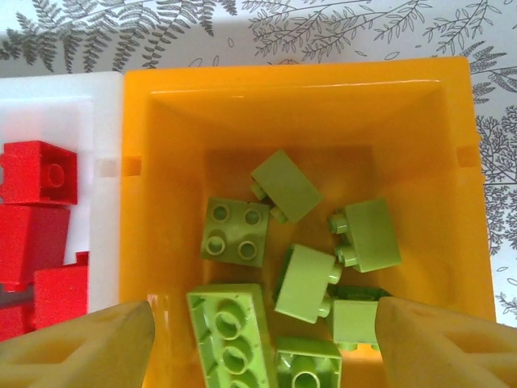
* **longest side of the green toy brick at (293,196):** 3.1 cm
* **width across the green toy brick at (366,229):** 2.5 cm
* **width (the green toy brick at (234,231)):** 3.1 cm
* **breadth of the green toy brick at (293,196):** 1.9 cm
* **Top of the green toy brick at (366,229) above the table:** 3.5 cm
